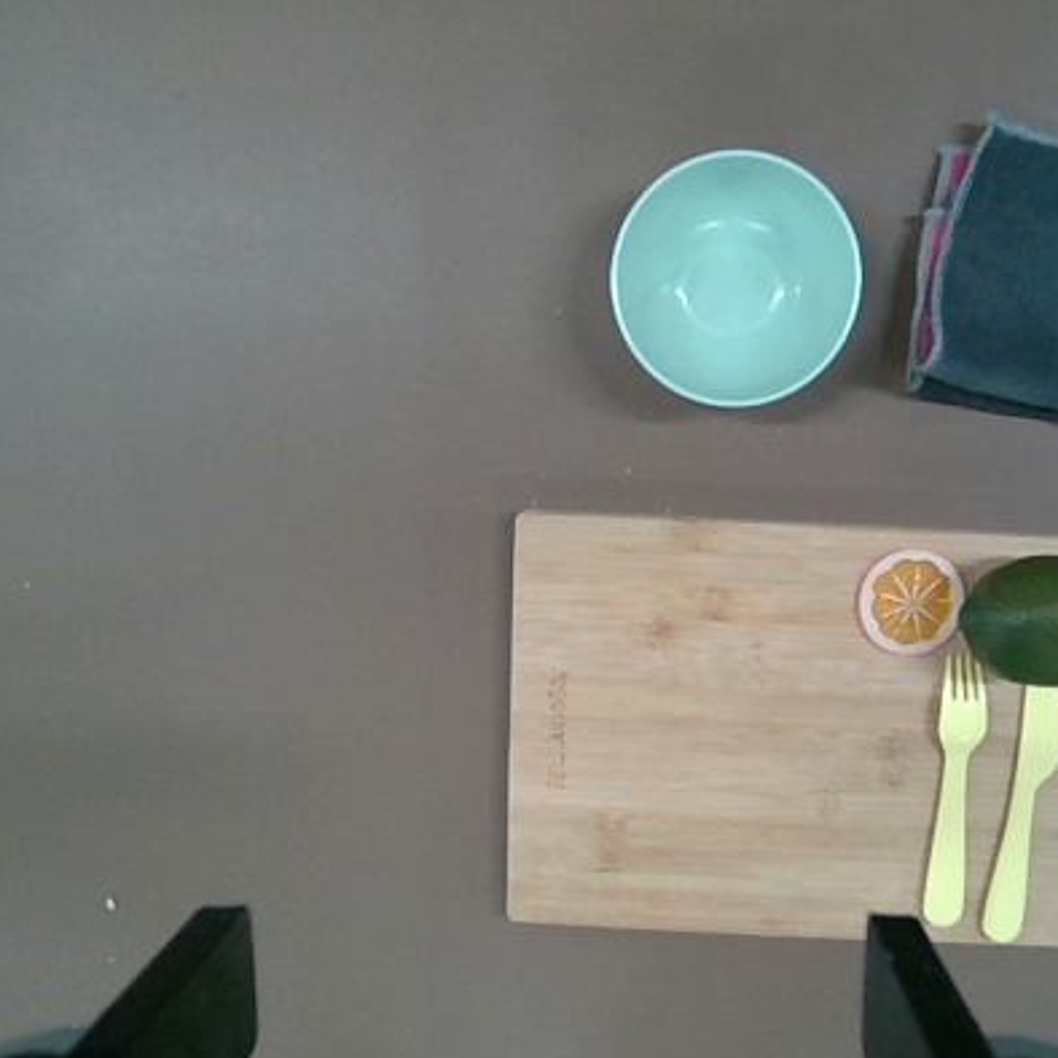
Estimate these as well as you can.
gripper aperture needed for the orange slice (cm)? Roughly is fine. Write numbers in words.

five centimetres

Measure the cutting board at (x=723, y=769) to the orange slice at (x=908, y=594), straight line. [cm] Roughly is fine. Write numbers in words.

fourteen centimetres

